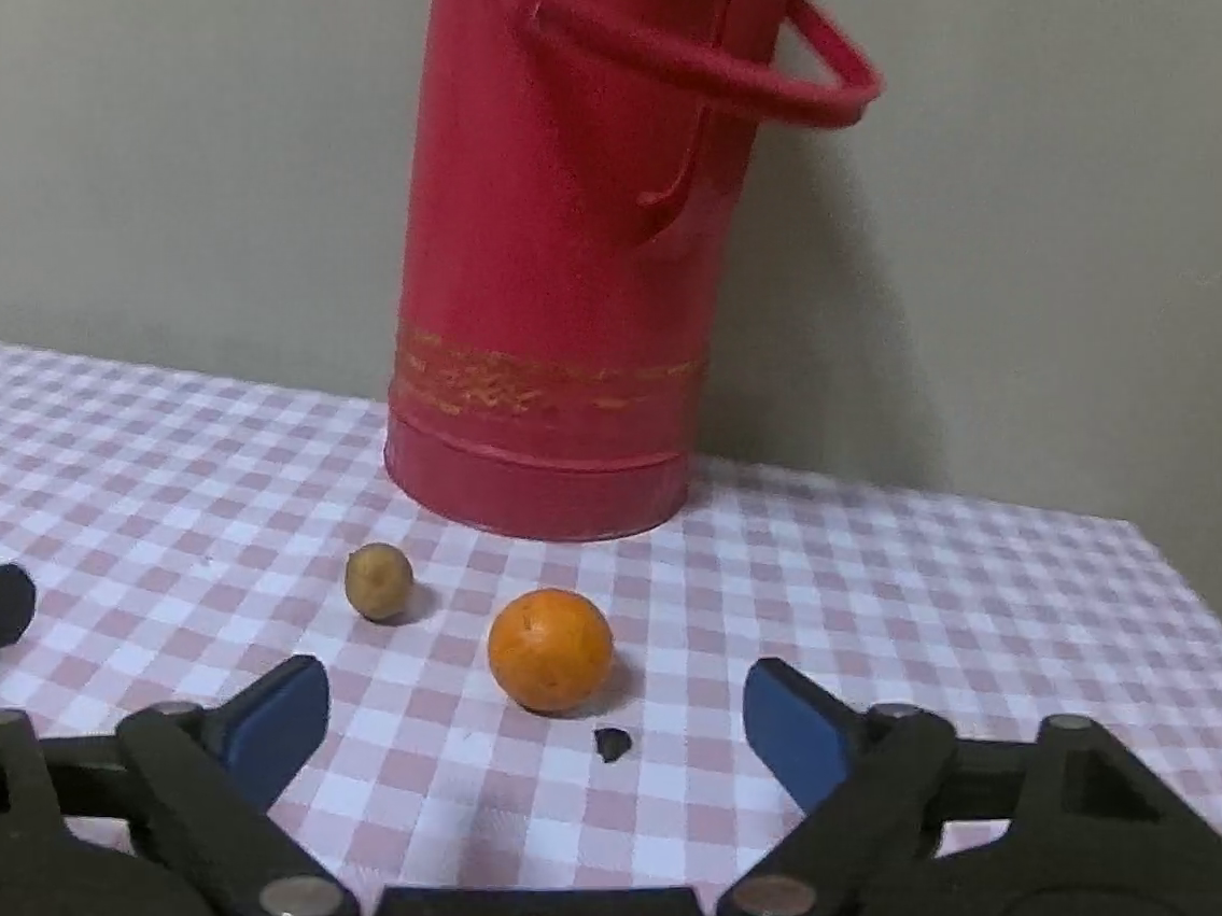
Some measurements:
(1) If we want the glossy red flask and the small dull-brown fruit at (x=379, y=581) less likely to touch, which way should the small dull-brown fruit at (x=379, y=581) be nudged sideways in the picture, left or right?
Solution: left
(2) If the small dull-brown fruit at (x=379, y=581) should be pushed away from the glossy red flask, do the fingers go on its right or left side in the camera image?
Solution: right
